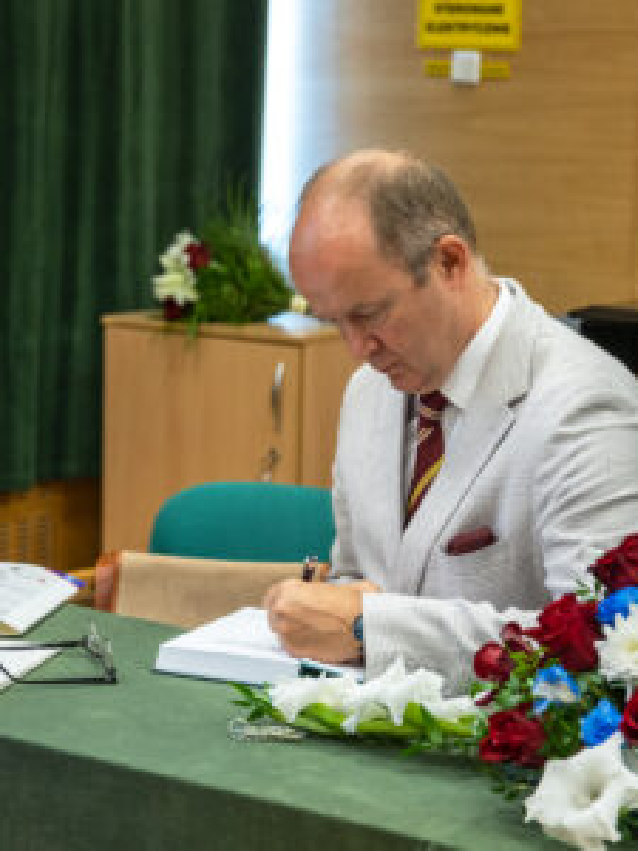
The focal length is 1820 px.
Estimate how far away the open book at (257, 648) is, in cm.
239.4
